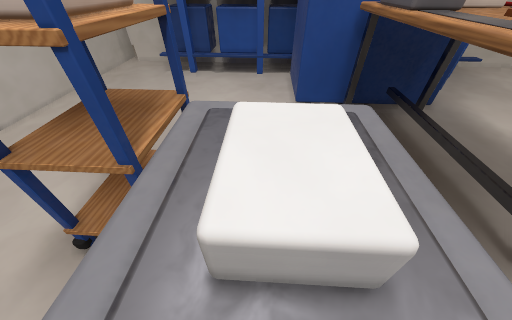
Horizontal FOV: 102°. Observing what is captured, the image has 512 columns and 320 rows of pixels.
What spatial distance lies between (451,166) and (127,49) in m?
4.167

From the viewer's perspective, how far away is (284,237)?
0.197 metres

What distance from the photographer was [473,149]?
1.536 meters

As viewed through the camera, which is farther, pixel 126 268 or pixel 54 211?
pixel 54 211

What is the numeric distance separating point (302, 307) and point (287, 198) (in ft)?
0.416

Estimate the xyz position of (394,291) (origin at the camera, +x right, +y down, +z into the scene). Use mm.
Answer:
(165, 157, 248)

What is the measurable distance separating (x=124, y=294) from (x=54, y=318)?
0.106 meters

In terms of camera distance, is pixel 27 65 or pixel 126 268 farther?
pixel 27 65

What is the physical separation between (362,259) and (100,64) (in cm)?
356.1

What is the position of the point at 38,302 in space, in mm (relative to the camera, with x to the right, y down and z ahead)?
(-839, 550, 801)

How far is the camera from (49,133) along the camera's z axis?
0.728 meters

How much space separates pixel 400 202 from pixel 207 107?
58.8 centimetres

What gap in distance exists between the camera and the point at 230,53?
106.14 inches

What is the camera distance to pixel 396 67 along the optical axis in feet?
6.100

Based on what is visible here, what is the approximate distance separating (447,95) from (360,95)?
3.562ft

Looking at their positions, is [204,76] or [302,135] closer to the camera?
[302,135]

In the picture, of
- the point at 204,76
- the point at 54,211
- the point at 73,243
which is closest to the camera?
the point at 54,211

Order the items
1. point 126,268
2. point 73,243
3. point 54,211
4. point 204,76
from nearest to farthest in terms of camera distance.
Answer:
point 126,268
point 54,211
point 73,243
point 204,76

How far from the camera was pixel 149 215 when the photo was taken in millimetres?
375

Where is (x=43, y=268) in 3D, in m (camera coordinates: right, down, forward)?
(-0.917, 0.468, 0.896)

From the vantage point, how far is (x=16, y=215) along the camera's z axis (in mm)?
1098

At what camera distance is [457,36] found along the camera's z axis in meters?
0.738

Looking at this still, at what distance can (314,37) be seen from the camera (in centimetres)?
174.3
